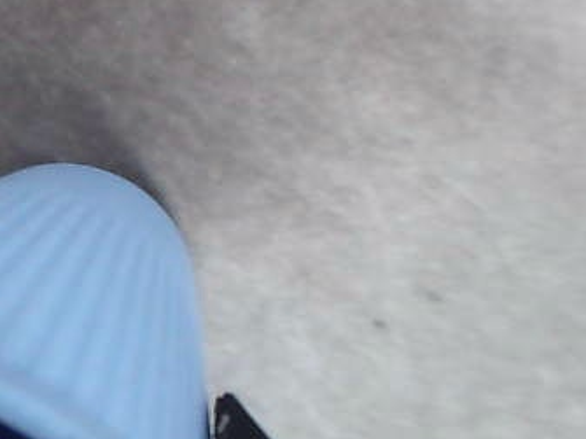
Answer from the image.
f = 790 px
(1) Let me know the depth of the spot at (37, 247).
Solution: Approx. 10 centimeters.
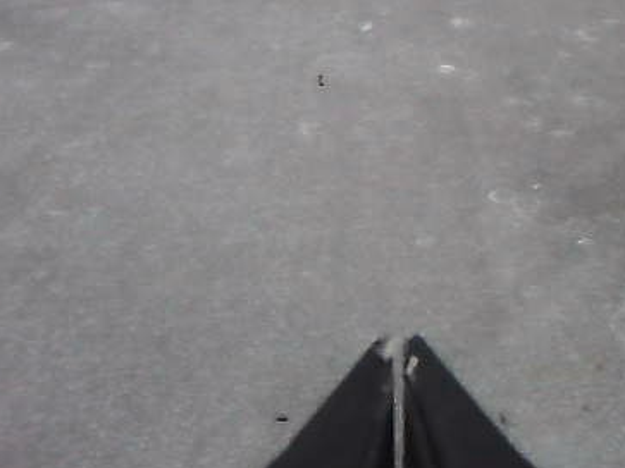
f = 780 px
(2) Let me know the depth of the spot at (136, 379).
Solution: Approx. 29 centimeters.
